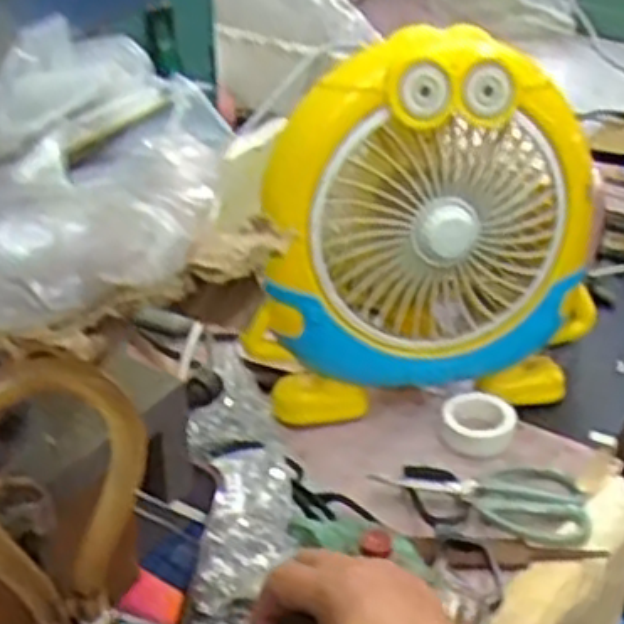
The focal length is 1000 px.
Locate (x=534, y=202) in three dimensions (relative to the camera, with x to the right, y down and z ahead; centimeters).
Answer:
(17.2, -8.4, 77.4)

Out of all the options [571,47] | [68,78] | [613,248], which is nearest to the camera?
[68,78]

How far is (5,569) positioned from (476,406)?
0.550 m

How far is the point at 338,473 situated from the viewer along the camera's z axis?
2.312 ft

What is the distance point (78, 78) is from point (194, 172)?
30 millimetres

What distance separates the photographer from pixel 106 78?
0.219 meters

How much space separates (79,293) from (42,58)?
48 mm

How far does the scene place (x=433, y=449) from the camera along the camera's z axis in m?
0.746

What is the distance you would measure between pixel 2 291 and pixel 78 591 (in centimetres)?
10.2

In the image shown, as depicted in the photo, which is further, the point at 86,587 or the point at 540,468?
the point at 540,468

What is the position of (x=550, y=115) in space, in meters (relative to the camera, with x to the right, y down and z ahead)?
(0.168, -0.138, 0.704)

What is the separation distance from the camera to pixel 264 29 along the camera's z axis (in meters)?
1.122

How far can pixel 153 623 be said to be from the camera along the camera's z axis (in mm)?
473

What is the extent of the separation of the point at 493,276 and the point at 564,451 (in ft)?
0.466

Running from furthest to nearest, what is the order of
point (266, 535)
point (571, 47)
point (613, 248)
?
point (571, 47)
point (613, 248)
point (266, 535)

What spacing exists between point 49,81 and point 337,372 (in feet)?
1.854

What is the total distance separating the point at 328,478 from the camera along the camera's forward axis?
2.307ft

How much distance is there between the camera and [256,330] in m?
0.740

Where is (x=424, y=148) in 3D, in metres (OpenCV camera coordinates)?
(0.076, -0.110, 0.682)

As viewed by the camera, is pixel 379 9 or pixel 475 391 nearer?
pixel 475 391

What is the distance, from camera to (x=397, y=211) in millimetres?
705

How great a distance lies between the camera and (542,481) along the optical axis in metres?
0.702
